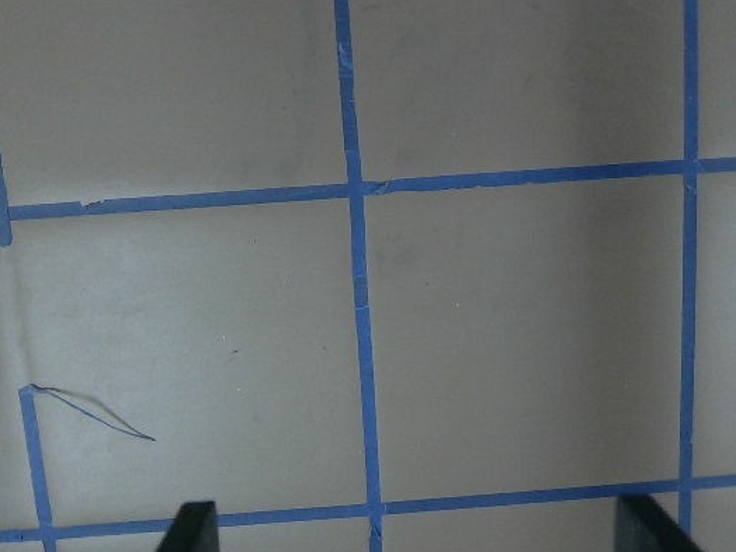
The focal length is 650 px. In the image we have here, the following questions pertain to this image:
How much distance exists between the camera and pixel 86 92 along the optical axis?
0.441 m

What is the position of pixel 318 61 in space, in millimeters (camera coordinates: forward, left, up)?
(444, 34, 146)

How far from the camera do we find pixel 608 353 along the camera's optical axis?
0.483 m

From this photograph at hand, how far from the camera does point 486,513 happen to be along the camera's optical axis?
0.499 meters

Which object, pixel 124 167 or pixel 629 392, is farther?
pixel 629 392

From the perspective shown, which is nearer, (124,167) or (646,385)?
(124,167)

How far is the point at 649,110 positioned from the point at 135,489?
462 millimetres

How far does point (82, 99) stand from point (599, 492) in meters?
0.471

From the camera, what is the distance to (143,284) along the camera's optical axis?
46.2 centimetres

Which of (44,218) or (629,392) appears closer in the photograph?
(44,218)

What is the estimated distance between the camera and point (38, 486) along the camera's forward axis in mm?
481

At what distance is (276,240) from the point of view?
46.1cm

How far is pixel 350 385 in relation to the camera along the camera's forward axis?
1.573 ft

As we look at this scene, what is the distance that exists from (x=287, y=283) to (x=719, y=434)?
34.6cm

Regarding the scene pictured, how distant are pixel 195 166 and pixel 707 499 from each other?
0.457 metres

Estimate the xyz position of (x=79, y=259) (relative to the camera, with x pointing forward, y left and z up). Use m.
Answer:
(0.458, 0.203, 0.012)

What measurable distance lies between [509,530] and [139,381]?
30.0 cm

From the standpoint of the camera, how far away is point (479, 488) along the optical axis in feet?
1.625

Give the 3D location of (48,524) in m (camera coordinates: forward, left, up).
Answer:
(0.485, 0.239, -0.186)

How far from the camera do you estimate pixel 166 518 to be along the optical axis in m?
0.490

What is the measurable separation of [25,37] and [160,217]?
0.147 metres
